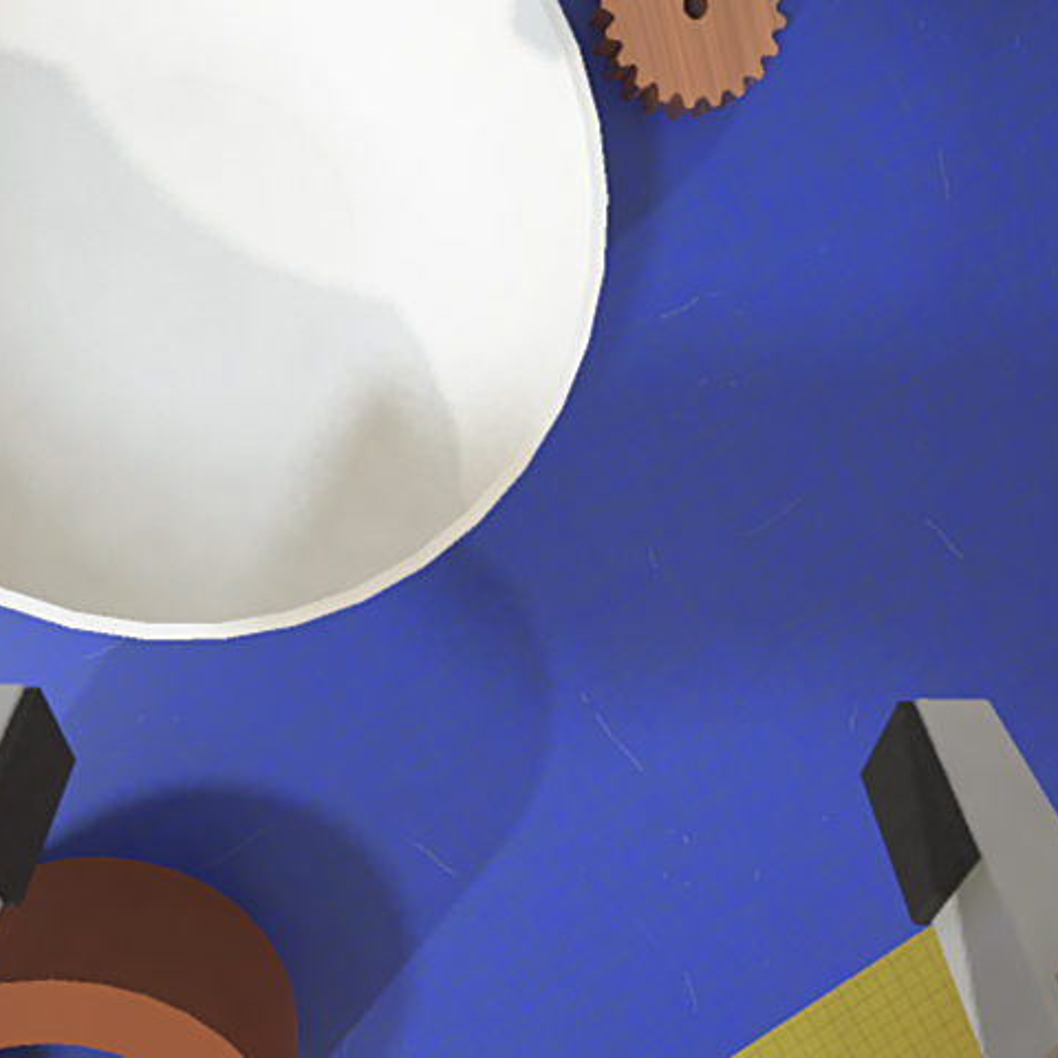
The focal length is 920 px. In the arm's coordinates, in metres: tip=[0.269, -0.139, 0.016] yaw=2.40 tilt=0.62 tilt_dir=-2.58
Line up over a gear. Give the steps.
Gear: at (684, 49)
Spot straight below the gripper: (388, 574)
Offset right in the image ≈ 0.066 m
Offset up in the image ≈ 0.120 m
Image right, in the arm's axes = (cos(yaw), sin(yaw)) = (cos(2.40), sin(2.40)) = (-0.737, 0.675)
Image up, in the arm's axes = (-sin(yaw), cos(yaw)) = (-0.675, -0.737)
Move = offset right · image right + offset up · image up = 0.066 · (-0.737, 0.675) + 0.120 · (-0.675, -0.737) = (-0.130, -0.044) m
Target = tip + move = (0.269, -0.139) + (-0.130, -0.044) = (0.139, -0.183) m
Distance to move = √((-0.130)² + (-0.044)²) = 0.137 m
Lined up before moving (within 0.02 m)? 0.137 ≥ 0.02, so no
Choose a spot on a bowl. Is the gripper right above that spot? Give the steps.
Bowl: at (153, 281)
Spot straight below the gripper: (388, 574)
Offset right in the image ≈ -0.052 m
Offset up in the image ≈ 0.067 m
Image right, in the arm's axes = (cos(yaw), sin(yaw)) = (cos(2.40), sin(2.40)) = (-0.737, 0.675)
Image up, in the arm's axes = (-sin(yaw), cos(yaw)) = (-0.675, -0.737)
Move = offset right · image right + offset up · image up = -0.052 · (-0.737, 0.675) + 0.067 · (-0.675, -0.737) = (-0.007, -0.084) m
Target = tip + move = (0.269, -0.139) + (-0.007, -0.084) = (0.262, -0.223) m
Distance to move = √((-0.007)² + (-0.084)²) = 0.084 m
Lined up (within 0.02 m)? 0.084 ≥ 0.02, so no
